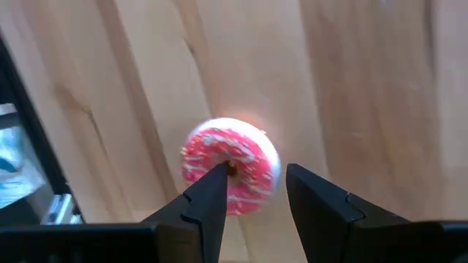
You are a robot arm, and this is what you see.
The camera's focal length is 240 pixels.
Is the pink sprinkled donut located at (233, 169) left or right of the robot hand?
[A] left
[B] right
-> A
